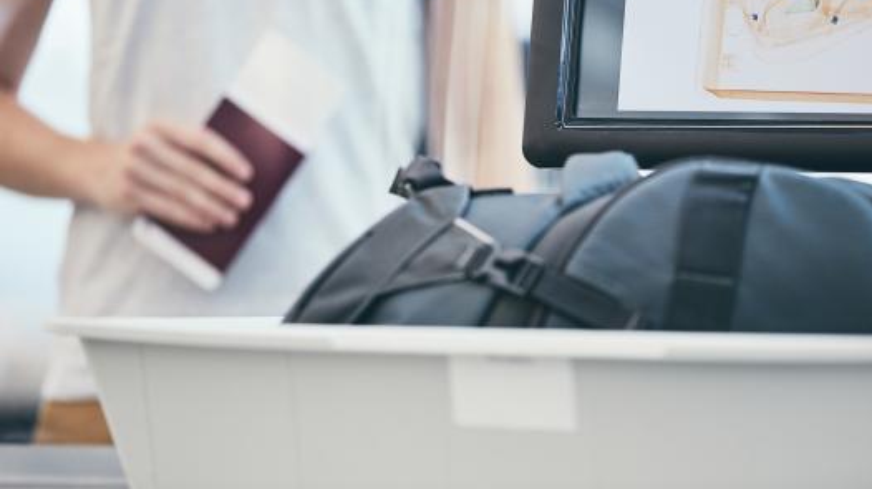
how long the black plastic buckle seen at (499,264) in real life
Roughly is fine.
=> Probably 7cm.
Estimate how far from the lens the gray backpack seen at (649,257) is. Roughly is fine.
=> The gray backpack seen at (649,257) sits about 122cm away.
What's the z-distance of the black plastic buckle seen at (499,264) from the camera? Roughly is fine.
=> Somewhere near 124cm.
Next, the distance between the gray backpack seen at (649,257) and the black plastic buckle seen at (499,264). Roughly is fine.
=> Looks like 10cm.
